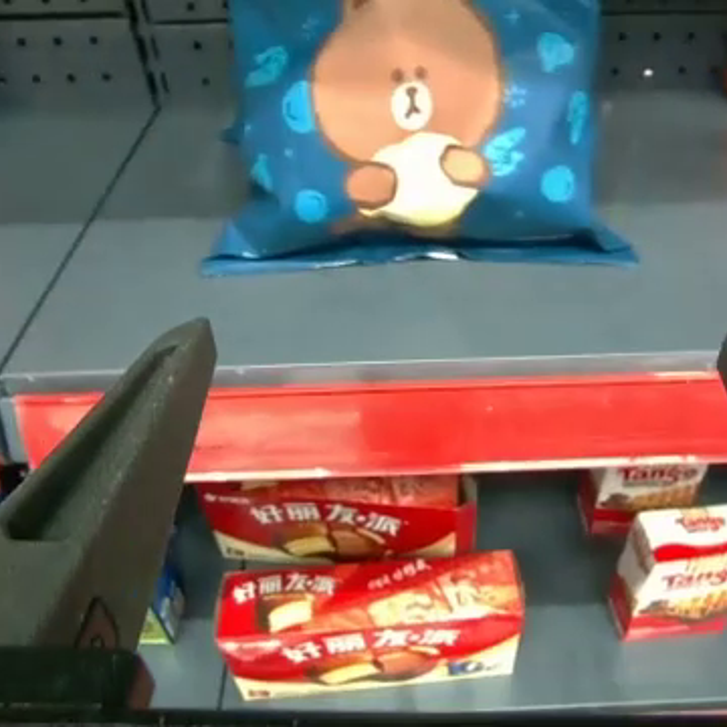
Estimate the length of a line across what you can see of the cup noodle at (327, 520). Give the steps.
Actual size ≈ 24.8 cm
Endpoints: (210, 524), (474, 516)
Apparent size = sqrt((474 - 210)^2 + (524 - 516)^2) = 264 px
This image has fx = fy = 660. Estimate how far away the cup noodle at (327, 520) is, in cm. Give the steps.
Distance from the camera = focal length * actual size / apparent size = 660 * 24.8 / 264 = 62.0 cm
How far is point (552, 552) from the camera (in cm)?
65.1
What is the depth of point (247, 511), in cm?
60.2
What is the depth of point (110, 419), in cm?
9.2
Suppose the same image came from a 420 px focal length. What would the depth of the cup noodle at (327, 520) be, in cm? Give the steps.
Distance from the camera = focal length * actual size / apparent size = 420 * 24.8 / 264 = 39.5 cm
